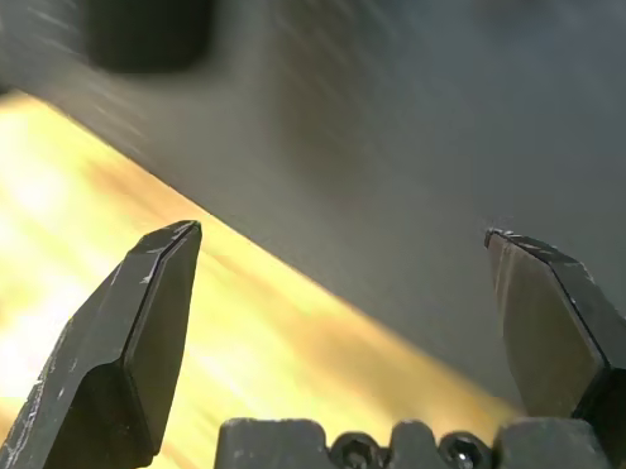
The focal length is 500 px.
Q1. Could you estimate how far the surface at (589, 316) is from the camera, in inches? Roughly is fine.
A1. Maybe 4 in.

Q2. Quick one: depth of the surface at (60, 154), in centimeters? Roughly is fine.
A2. About 49 cm.

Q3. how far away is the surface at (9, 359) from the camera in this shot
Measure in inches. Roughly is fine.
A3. Around 13 in.

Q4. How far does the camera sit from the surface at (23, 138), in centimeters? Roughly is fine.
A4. 51 cm or so.

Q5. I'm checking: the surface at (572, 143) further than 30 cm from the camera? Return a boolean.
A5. False

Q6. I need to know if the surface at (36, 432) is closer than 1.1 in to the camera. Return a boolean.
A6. False

